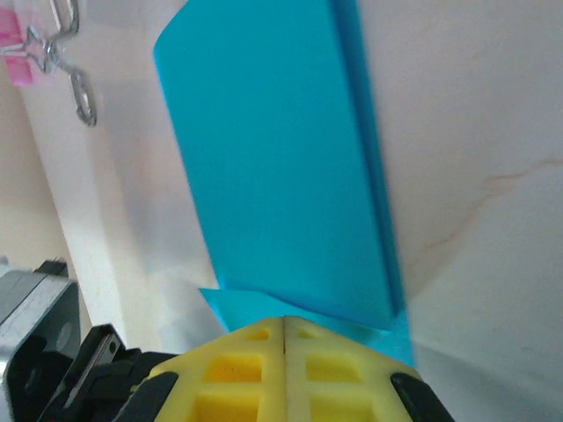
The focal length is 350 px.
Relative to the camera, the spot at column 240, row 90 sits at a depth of 4 inches.
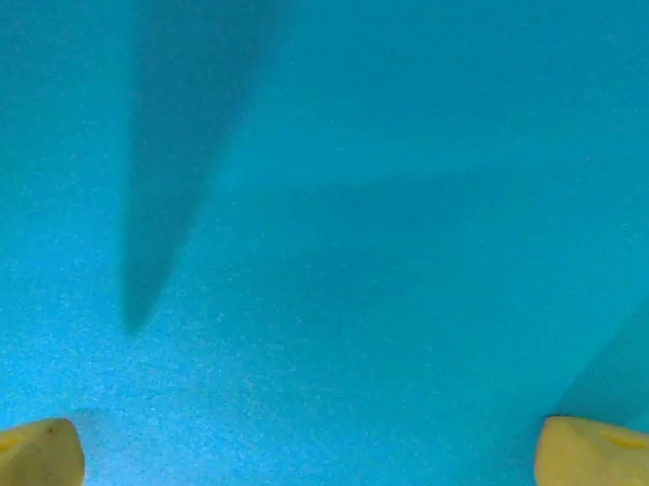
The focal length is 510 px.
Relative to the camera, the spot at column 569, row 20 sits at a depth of 3 inches.
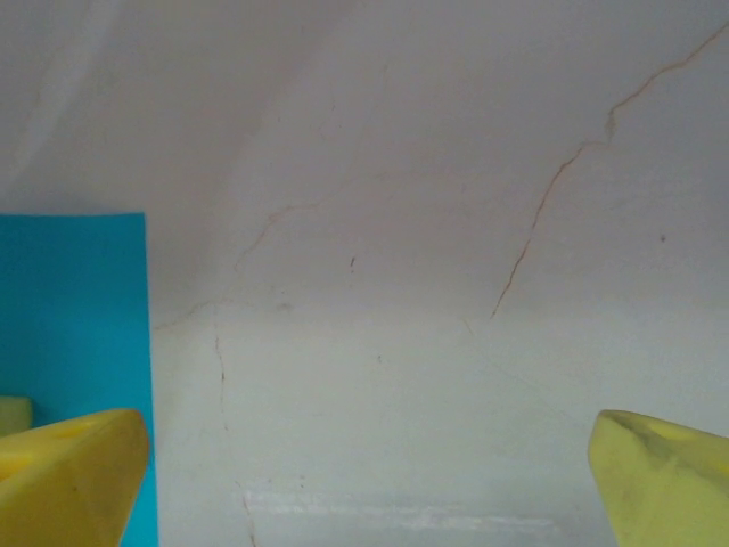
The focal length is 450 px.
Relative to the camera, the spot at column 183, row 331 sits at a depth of 8 inches.
